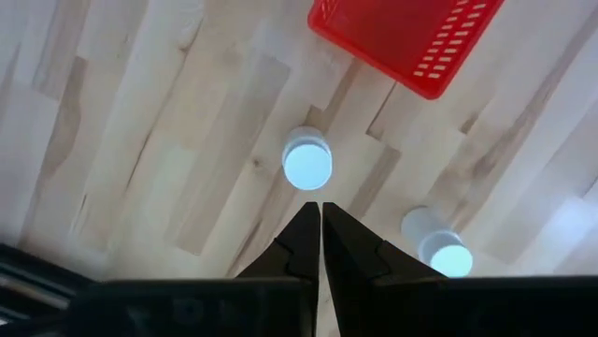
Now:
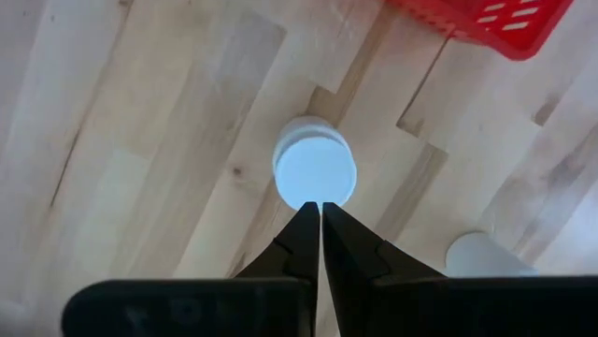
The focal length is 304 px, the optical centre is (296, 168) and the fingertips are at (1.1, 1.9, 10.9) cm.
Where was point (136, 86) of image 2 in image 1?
[190, 103]
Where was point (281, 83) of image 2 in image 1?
[288, 103]
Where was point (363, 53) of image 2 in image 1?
[343, 84]
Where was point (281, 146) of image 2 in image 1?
[288, 148]
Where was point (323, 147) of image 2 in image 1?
[313, 152]
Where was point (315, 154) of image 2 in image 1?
[309, 156]
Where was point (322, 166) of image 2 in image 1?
[314, 161]
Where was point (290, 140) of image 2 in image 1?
[292, 145]
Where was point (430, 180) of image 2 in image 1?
[389, 170]
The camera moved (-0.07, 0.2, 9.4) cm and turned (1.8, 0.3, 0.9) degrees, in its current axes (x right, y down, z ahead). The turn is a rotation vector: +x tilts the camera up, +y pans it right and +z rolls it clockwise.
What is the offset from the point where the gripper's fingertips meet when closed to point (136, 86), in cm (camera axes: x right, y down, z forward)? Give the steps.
Match in image 1: (190, 103)
Lens distortion: small
Corrected for the turn = (190, 103) rotated by (-1.8, -0.3, -0.9) degrees = (188, 114)
Parallax in x = 188 - 136 = 52 px
Pixels from centre = 188 - 296 = -108 px
Depth = (focal length · move right - pixels from centre · move ahead) / parallax = (304 · (-0.07) - (-108) · 9.4) / 52 = (-21.28 - (-1015.2)) / 52 = 993.92 / 52 = 19.1 cm
Right of the camera = (x - centre x) · depth / focal length = (136 - 296) · 19.1 / 304 = -10.1 cm
Down from the camera = (y - centre y) · depth / focal length = (86 - 168) · 19.1 / 304 = -5.2 cm
From the fingertips = (right, down, depth) - fingertips = (-10.1, -5.2, 19.1) - (1.1, 1.9, 10.9) = (-11.2, -7.1, 8.2) cm
Between the fingers? no
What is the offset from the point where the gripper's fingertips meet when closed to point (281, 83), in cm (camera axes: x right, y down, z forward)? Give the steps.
Match in image 1: (288, 103)
Lens distortion: small
Corrected for the turn = (288, 103) rotated by (-1.8, -0.3, -0.9) degrees = (286, 113)
Parallax in y = 113 - 83 = 30 px
Pixels from centre = 113 - 168 = -55 px
Depth = (focal length · move down - pixels from centre · move ahead) / parallax = (304 · 0.2 - (-55) · 9.4) / 30 = (60.8 - (-517)) / 30 = 577.8 / 30 = 19.3 cm
Right of the camera = (x - centre x) · depth / focal length = (281 - 296) · 19.3 / 304 = -1.0 cm
Down from the camera = (y - centre y) · depth / focal length = (83 - 168) · 19.3 / 304 = -5.4 cm
From the fingertips = (right, down, depth) - fingertips = (-1.0, -5.4, 19.3) - (1.1, 1.9, 10.9) = (-2.1, -7.3, 8.4) cm
Between the fingers? no
